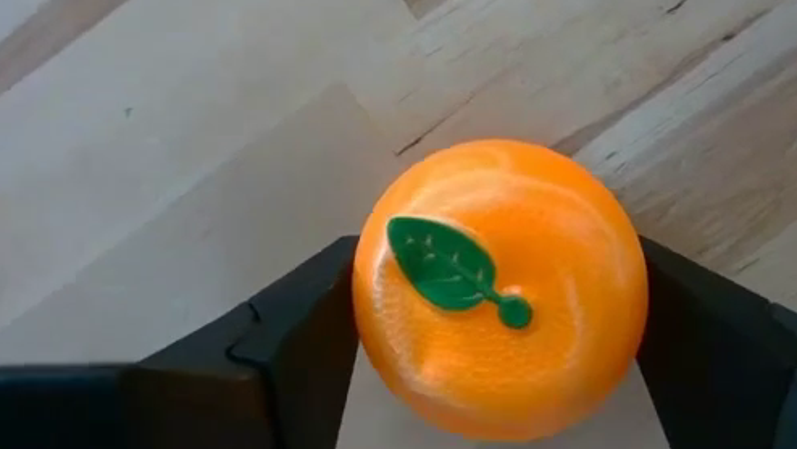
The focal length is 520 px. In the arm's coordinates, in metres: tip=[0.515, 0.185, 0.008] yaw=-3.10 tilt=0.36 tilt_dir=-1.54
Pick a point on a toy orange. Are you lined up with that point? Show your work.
Toy orange: pixel (502, 273)
Going straight down, the gripper lands at: (502, 264)
Error right in the image: about -0.003 m
Error up in the image: about 0.003 m
Image right, in the arm's axes = (cos(yaw), sin(yaw)) = (cos(-3.10), sin(-3.10)) = (-0.999, -0.042)
Image up, in the arm's axes = (-sin(yaw), cos(yaw)) = (0.042, -0.999)
Move = error right * image right + error up * image up = -0.003 * (-0.999, -0.042) + 0.003 * (0.042, -0.999) = (0.003, -0.003) m
Goal = tip + move = (0.515, 0.185) + (0.003, -0.003) = (0.518, 0.182) m
Distance to move = sqrt(0.003^2 + (-0.003)^2) = 0.004 m
Lined up (within 0.02 m)? 0.004 < 0.02, so yes
